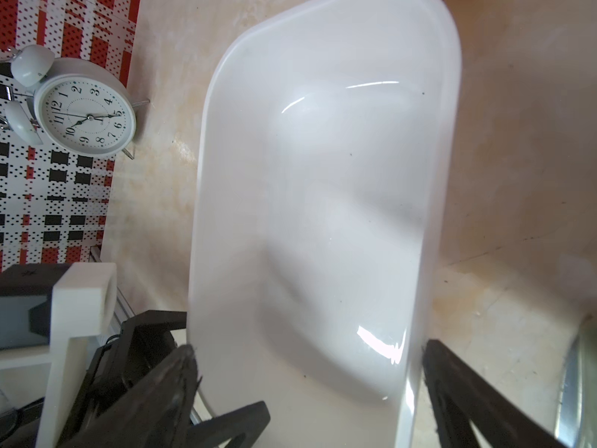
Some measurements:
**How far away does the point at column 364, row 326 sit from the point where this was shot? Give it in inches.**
7.1 in

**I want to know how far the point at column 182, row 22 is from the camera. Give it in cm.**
33.0 cm

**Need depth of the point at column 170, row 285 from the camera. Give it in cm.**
33.8 cm

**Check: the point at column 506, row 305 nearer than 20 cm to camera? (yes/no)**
Yes

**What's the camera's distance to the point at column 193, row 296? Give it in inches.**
7.7 in

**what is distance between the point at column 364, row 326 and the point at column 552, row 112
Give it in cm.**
15.6 cm

